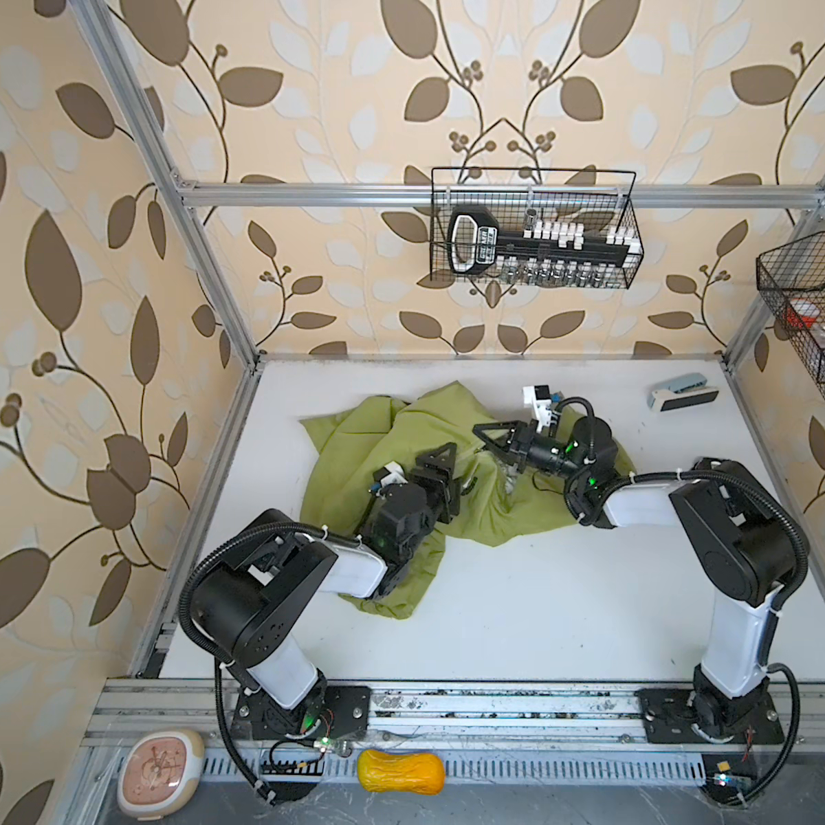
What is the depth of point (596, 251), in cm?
83.3
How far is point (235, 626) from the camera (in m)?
0.455
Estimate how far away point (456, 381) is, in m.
1.061
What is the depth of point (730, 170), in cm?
91.6
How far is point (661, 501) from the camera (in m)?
0.608
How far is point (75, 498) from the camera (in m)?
0.723
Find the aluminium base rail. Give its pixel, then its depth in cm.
(208, 711), 76.8 cm
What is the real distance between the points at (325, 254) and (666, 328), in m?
0.795
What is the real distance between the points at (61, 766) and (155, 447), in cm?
48.0
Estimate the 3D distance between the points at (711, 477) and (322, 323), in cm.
90.4
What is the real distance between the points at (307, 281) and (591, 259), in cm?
60.9
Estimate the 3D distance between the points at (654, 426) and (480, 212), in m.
0.606
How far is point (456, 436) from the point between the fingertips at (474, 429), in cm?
3.7
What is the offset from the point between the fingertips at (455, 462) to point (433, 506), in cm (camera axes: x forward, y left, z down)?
-10.6, 3.4, 5.8
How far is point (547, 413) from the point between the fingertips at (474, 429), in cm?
12.7
